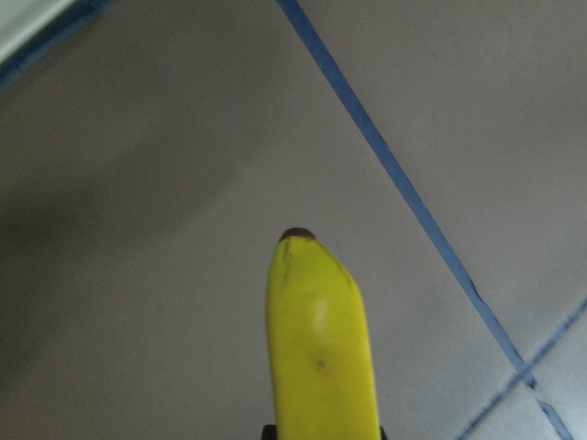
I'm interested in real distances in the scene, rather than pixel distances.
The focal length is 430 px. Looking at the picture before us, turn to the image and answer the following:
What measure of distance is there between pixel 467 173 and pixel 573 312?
0.640 ft

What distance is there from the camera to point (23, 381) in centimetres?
24.3

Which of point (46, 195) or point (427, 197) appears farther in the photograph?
point (427, 197)

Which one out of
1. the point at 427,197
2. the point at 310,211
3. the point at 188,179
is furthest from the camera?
the point at 427,197

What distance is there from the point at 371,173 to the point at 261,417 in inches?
7.41

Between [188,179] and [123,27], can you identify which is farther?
[188,179]

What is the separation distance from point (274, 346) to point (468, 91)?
0.241 metres

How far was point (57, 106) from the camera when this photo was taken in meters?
0.215

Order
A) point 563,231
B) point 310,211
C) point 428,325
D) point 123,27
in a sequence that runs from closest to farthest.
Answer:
point 123,27 → point 310,211 → point 428,325 → point 563,231

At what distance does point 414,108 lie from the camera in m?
0.284

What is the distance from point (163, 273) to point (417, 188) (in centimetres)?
18.0

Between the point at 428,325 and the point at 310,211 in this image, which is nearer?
the point at 310,211

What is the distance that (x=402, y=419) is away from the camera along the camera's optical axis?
35.2cm

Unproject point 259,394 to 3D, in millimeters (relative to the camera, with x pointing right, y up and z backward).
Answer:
(-24, -121, -299)

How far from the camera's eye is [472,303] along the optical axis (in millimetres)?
347

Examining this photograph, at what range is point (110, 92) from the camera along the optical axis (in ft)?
0.727

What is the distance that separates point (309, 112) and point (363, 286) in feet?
0.422

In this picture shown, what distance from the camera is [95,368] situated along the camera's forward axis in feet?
0.838

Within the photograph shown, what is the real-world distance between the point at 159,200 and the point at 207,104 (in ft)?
0.199

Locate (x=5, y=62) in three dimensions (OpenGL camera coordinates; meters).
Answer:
(-0.138, 0.076, -0.203)

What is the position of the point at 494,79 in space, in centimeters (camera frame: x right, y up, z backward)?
(14.1, 10.1, -30.0)

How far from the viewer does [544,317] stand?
1.250ft

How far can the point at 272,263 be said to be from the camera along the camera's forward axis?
153 mm
